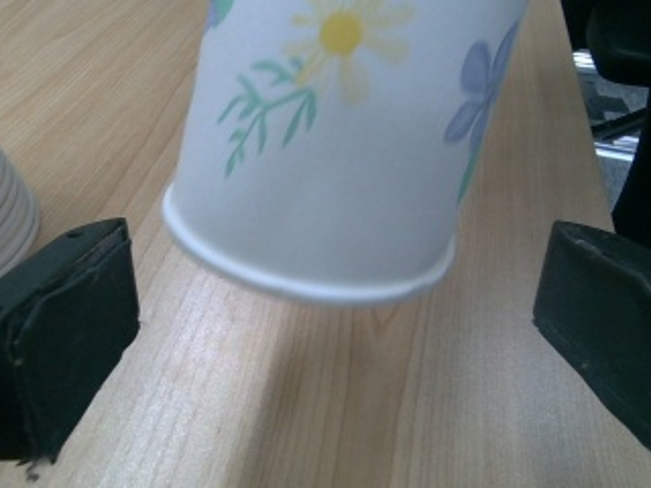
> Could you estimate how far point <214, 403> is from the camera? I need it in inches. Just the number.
5.9
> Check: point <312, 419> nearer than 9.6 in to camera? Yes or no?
Yes
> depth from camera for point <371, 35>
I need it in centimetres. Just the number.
6.9
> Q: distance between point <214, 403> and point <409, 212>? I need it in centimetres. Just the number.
10.5
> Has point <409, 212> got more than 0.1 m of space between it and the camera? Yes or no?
No
